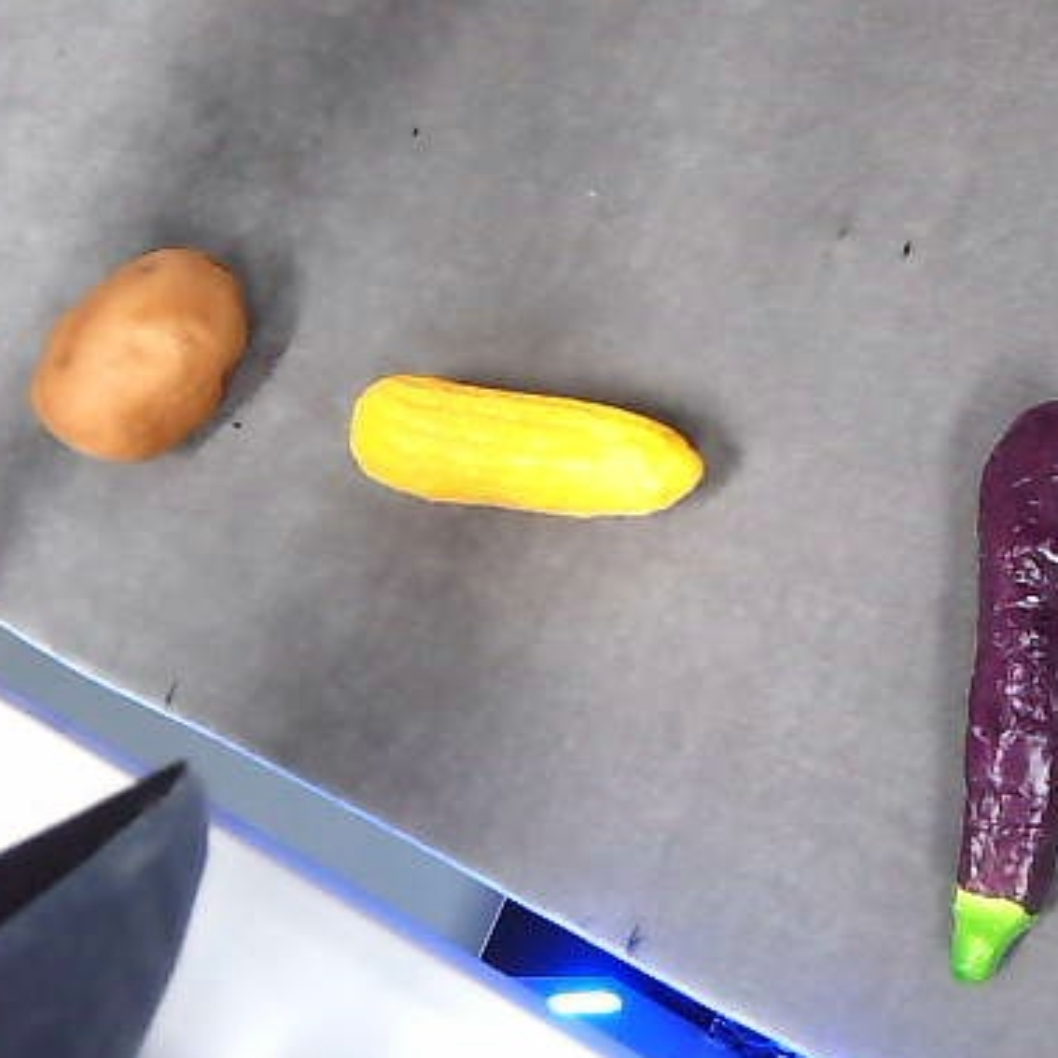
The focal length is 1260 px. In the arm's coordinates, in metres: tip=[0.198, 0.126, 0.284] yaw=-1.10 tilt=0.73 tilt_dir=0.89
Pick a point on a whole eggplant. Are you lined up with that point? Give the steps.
Whole eggplant: at (1042, 653)
Spot straight below the gripper: (949, 878)
Offset right in the picture: about 0.031 m
Offset up in the picture: about 0.059 m
Picture right, in the arm's axes = (cos(yaw), sin(yaw)) = (cos(-1.10), sin(-1.10)) = (0.454, -0.891)
Picture up, in the arm's axes = (-sin(yaw), cos(yaw)) = (0.891, 0.454)
Move = offset right * picture right + offset up * picture up = 0.031 * (0.454, -0.891) + 0.059 * (0.891, 0.454) = (0.067, -0.001) m
Goal = tip + move = (0.198, 0.126) + (0.067, -0.001) = (0.265, 0.125) m
Length of the move = sqrt(0.067^2 + (-0.001)^2) = 0.067 m
Lined up (within 0.02 m)? 0.067 >= 0.02, so no
